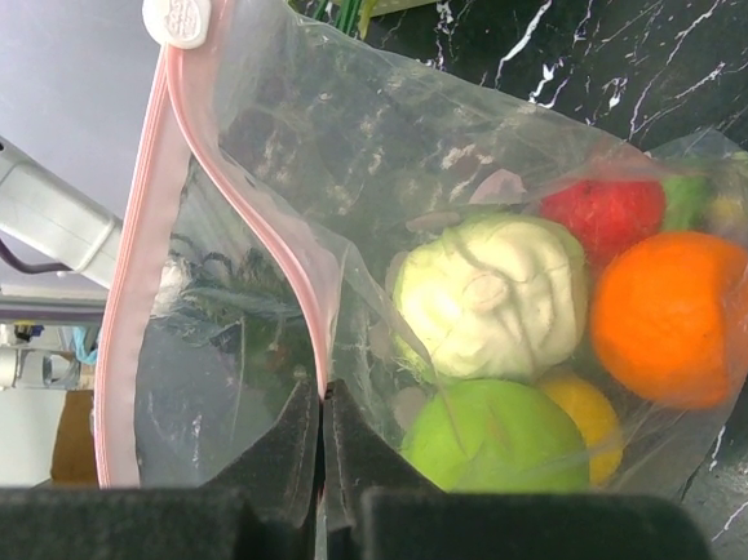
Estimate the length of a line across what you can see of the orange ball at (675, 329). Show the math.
True span ≈ 8.1 cm
Edge pixels: (653, 401), (705, 234)
Span in the image = √((705 − 653)² + (401 − 234)²) = 175 px
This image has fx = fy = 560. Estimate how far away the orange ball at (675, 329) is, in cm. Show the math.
Distance = focal length × true span ÷ span in the image = 560 × 8.1 ÷ 175 = 25.9 cm
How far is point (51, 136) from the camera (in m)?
0.69
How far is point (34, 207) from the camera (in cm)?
40.9
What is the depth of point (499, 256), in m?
0.26
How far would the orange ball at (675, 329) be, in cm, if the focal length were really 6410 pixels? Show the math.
Distance = focal length × true span ÷ span in the image = 6410 × 8.1 ÷ 175 = 296.7 cm
